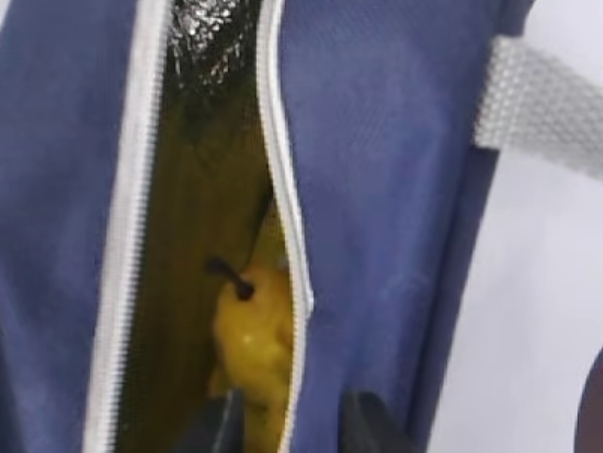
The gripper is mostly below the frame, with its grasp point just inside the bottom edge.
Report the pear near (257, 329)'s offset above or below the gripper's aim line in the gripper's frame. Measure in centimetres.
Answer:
Down: 2.3 cm.
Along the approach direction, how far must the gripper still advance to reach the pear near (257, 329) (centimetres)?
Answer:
Around 8.2 cm.
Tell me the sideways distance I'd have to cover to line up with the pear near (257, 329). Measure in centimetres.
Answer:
Left: 0.7 cm.
